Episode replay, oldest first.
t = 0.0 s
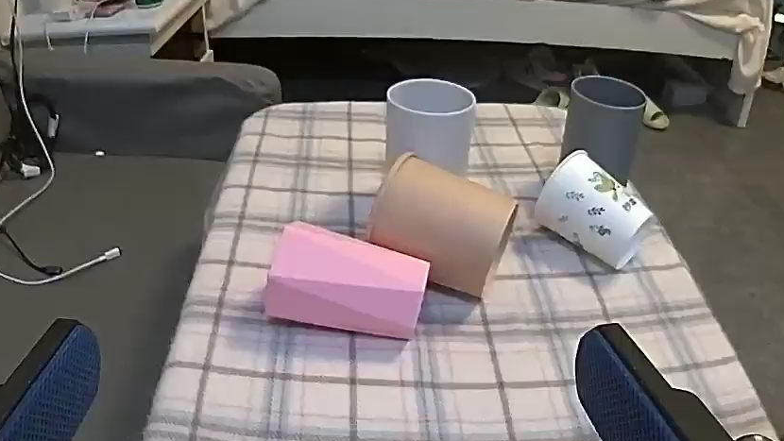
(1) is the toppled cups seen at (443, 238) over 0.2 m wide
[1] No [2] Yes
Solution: 1
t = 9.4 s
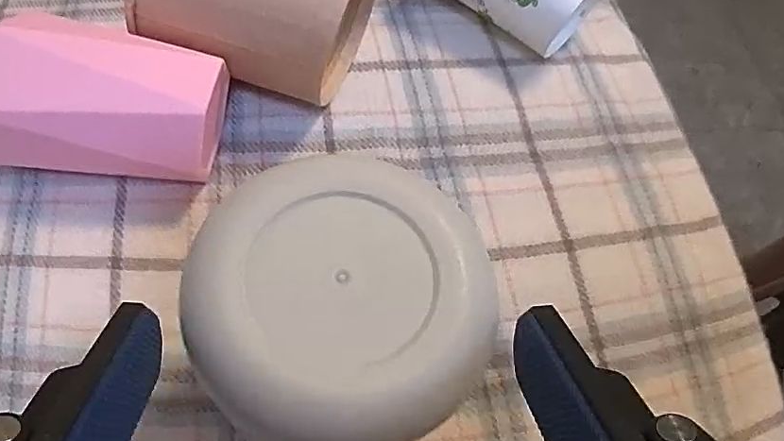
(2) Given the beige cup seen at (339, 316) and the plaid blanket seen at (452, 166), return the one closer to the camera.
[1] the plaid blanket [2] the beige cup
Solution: 2
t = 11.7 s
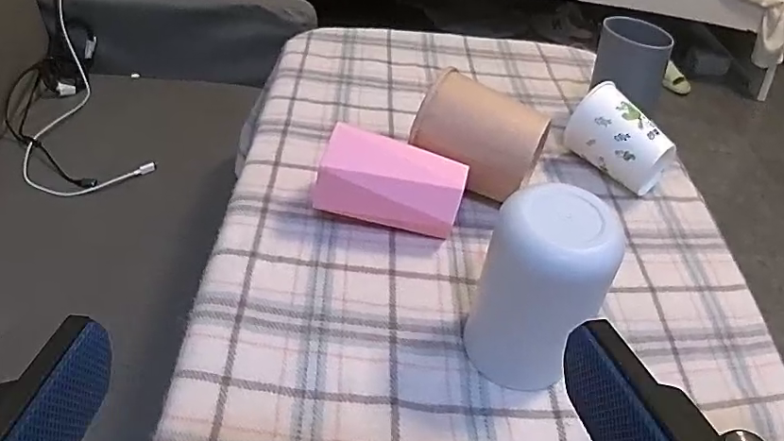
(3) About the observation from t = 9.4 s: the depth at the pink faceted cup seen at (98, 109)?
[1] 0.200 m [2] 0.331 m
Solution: 1
